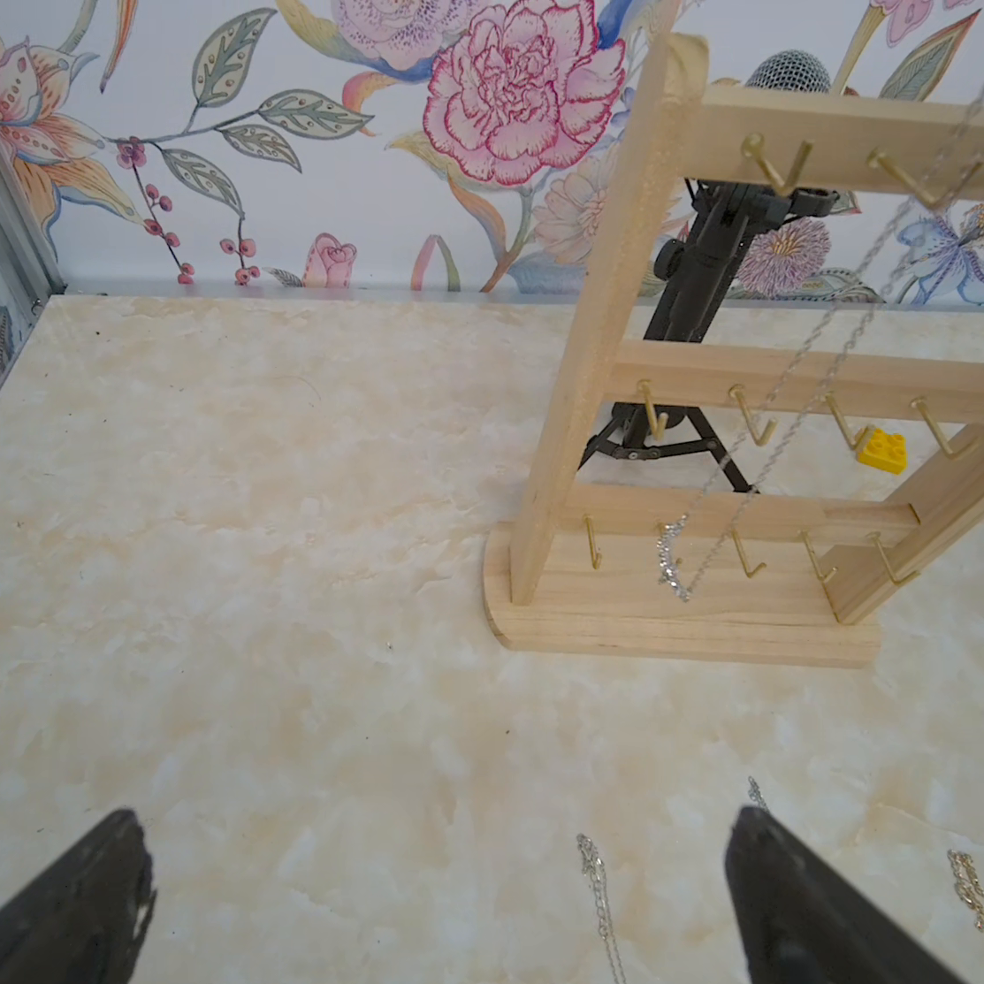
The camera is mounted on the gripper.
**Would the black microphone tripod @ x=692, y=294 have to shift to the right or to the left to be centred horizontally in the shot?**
Left.

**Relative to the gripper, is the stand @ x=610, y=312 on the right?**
Yep.

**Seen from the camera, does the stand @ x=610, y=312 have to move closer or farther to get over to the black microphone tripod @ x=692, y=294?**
Farther.

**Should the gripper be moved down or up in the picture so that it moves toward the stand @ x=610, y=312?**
Up.

